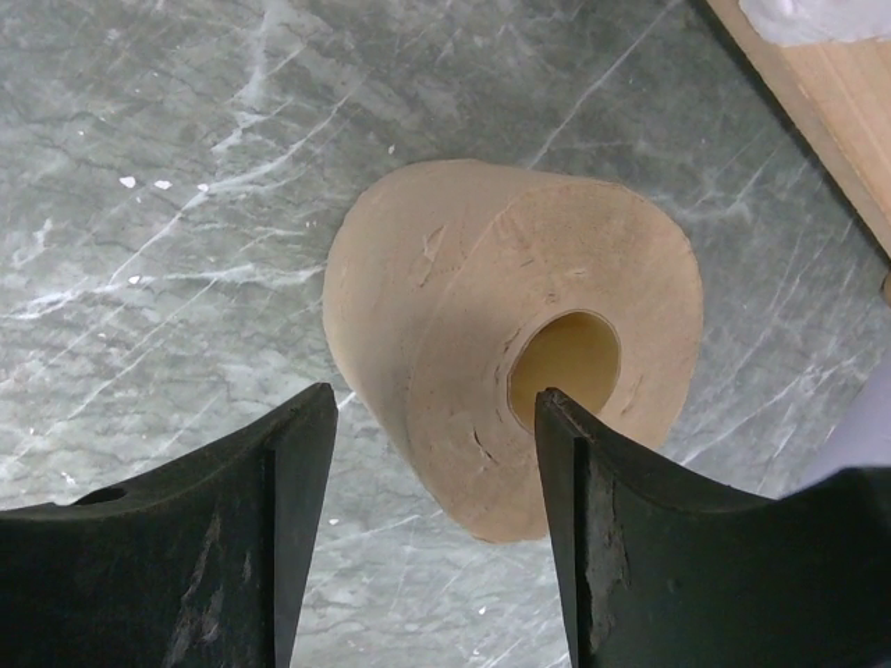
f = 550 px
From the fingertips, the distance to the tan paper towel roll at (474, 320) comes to 2.2 centimetres.
